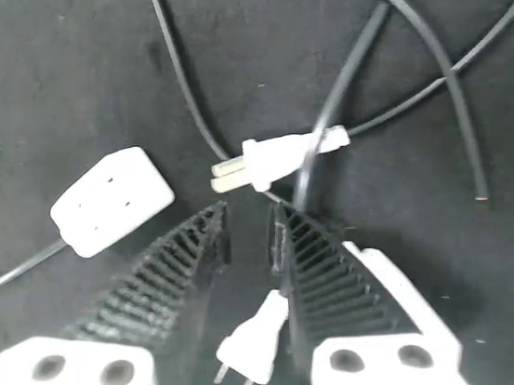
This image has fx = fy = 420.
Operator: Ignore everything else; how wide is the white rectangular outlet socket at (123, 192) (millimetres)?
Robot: 31 millimetres.
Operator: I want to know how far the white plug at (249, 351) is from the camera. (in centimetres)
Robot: 17.9 centimetres.
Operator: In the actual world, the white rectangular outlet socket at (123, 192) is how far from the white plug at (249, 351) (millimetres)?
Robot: 86 millimetres.
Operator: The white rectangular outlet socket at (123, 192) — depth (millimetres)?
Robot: 174 millimetres.
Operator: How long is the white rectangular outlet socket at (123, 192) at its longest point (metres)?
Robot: 0.050 metres.
